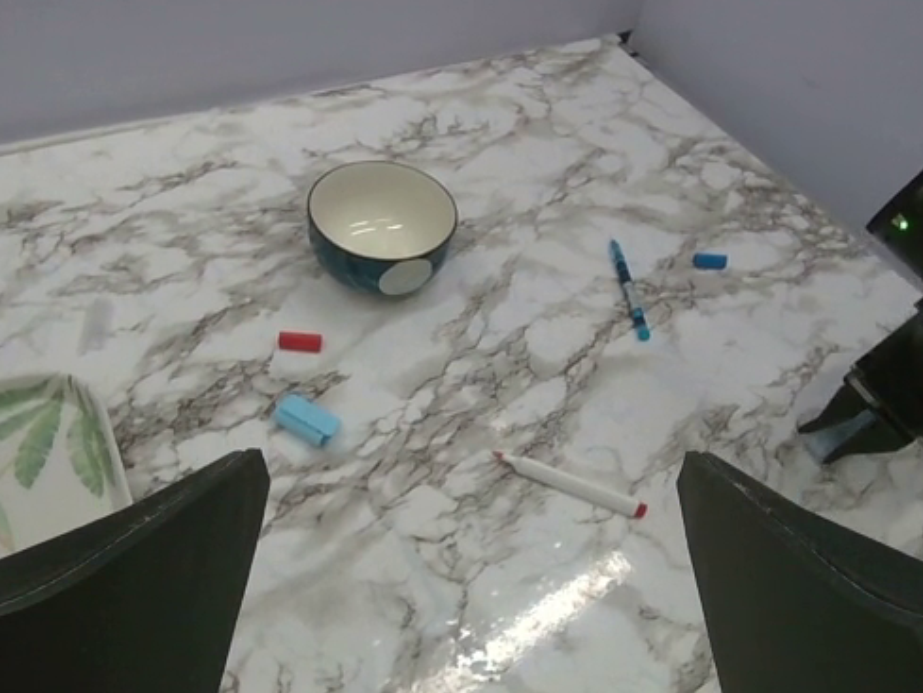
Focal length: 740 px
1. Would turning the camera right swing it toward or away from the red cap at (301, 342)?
Away from.
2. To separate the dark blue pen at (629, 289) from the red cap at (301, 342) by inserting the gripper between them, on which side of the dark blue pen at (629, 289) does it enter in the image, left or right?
Left.
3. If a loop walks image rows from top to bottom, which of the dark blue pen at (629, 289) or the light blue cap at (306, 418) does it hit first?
The dark blue pen.
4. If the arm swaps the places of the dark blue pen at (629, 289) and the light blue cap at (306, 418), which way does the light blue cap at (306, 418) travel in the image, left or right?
Right.
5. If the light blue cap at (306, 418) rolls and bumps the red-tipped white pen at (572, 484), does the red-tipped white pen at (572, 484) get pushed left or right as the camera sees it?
Right.
